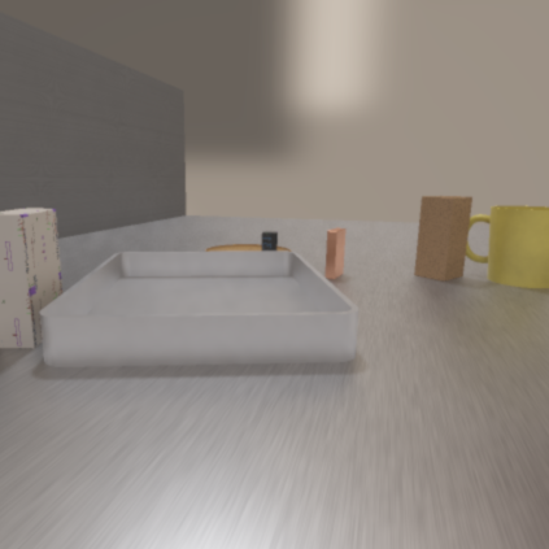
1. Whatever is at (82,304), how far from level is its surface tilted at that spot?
Approx. 90°
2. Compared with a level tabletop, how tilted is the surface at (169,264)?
Approx. 90°
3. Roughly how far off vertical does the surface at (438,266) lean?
Approx. 0°
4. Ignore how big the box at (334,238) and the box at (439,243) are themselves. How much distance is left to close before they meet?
Approx. 9.5 centimetres
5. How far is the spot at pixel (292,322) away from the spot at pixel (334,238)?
Approx. 29.2 centimetres
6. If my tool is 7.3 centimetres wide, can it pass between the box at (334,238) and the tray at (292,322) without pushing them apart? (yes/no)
No
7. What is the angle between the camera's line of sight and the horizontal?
Approx. 12°
